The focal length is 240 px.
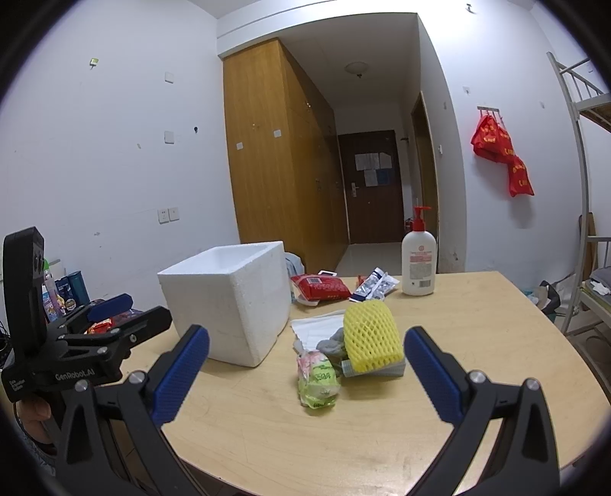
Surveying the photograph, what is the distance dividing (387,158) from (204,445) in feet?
14.157

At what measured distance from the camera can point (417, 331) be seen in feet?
0.318

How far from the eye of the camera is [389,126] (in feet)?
11.426

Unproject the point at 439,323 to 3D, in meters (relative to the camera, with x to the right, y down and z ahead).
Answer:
(0.245, 0.117, 0.371)

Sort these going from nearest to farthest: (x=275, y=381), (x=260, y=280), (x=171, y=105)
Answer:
(x=275, y=381) → (x=260, y=280) → (x=171, y=105)

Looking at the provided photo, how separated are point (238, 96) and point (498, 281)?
2.229m

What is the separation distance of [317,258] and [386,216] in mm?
2292

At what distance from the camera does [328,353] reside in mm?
300

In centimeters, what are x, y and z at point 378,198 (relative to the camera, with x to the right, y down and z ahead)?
(129.1, -108.9, 394.2)

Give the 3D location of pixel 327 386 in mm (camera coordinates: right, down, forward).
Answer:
(26, 151, 249)

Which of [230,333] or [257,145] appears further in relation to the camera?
[257,145]

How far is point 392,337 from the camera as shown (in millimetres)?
258

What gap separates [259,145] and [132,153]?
1049mm

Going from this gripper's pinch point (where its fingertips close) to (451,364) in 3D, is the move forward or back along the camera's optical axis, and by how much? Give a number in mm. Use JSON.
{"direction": "back", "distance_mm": 58}

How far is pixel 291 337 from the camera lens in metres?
0.411

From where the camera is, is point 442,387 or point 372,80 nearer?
point 442,387

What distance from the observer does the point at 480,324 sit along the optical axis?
1.084 feet

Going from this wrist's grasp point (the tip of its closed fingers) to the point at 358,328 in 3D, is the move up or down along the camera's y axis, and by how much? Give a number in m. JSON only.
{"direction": "down", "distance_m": 0.051}

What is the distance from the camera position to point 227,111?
172.1cm

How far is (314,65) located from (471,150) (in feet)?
6.664

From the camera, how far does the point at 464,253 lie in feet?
4.712

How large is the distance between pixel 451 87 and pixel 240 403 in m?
1.990

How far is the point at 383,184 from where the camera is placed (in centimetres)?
383.9

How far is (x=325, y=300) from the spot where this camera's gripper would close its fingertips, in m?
0.419

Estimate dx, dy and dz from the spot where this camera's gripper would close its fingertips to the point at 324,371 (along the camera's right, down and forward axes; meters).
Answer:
(0.021, 0.103, 0.141)

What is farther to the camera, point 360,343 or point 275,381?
point 275,381

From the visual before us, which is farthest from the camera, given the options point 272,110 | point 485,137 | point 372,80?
point 372,80
